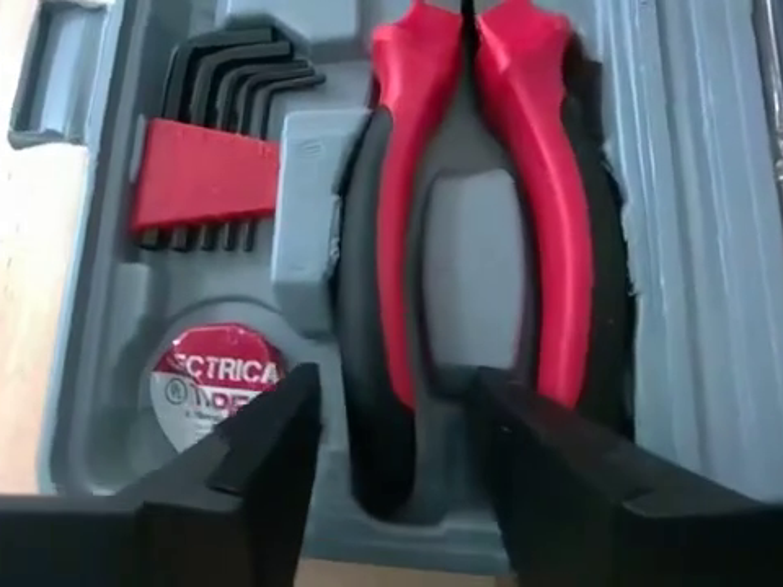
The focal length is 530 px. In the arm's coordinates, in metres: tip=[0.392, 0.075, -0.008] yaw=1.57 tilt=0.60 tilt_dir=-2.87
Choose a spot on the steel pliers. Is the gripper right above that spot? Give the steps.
Steel pliers: at (516, 38)
Where the gripper would land: (394, 390)
Error right in the picture ≈ 0.028 m
Error up in the picture ≈ 0.069 m
Picture right, in the arm's axes = (cos(yaw), sin(yaw)) = (cos(1.57), sin(1.57)) = (0.001, 1.000)
Picture up, in the arm's axes = (-sin(yaw), cos(yaw)) = (-1.000, 0.001)
Move = error right * picture right + error up * picture up = 0.028 * (0.001, 1.000) + 0.069 * (-1.000, 0.001) = (-0.069, 0.028) m
New position = tip + move = (0.392, 0.075) + (-0.069, 0.028) = (0.323, 0.103) m
Distance to move = sqrt((-0.069)^2 + 0.028^2) = 0.074 m
Lined up (within 0.02 m)? 0.074 >= 0.02, so no
